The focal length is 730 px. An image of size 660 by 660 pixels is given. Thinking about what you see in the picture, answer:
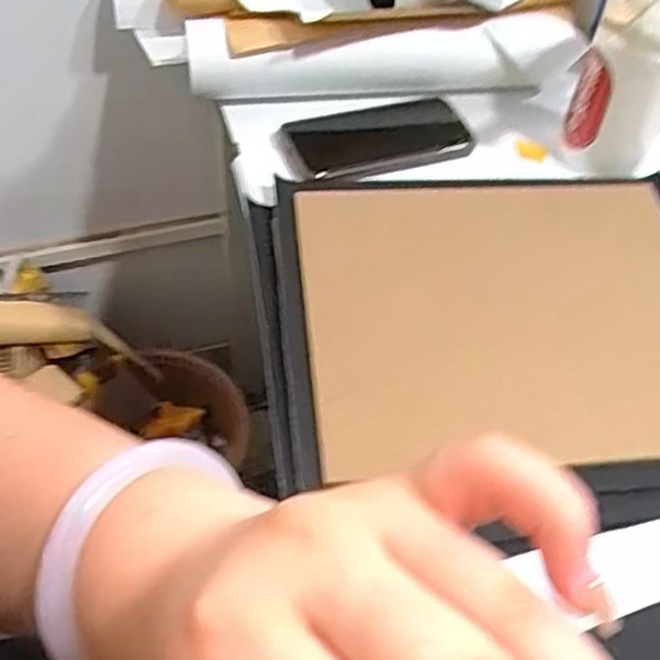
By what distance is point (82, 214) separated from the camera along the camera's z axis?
3.135ft

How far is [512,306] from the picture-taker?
0.55 metres

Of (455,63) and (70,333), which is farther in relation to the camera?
(70,333)

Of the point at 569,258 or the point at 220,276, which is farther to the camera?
the point at 220,276

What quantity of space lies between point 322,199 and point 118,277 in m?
0.56

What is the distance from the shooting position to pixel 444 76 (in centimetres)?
66.7

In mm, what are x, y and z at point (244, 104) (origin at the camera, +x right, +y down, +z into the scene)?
(-79, -208, 672)

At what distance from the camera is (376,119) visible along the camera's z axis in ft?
2.22

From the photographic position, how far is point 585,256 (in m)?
0.54

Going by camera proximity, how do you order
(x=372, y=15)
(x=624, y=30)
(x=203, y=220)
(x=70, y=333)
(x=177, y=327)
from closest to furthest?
(x=624, y=30)
(x=372, y=15)
(x=70, y=333)
(x=203, y=220)
(x=177, y=327)

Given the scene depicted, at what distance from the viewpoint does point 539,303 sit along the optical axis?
548 mm

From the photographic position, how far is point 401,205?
0.58 metres

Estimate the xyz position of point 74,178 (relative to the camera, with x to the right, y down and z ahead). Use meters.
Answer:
(-0.314, -0.187, 0.905)

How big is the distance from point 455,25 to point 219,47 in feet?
0.72

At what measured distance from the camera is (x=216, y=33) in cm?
61.0

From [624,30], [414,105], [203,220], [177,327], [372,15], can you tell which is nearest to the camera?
[624,30]

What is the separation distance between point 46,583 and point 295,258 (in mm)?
376

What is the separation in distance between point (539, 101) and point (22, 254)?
676mm

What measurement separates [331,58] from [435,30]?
0.321ft

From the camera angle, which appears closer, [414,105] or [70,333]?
[414,105]

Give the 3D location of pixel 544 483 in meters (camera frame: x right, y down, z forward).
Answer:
(0.046, 0.033, 0.159)

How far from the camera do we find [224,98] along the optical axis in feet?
2.16

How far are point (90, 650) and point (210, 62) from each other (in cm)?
50.8
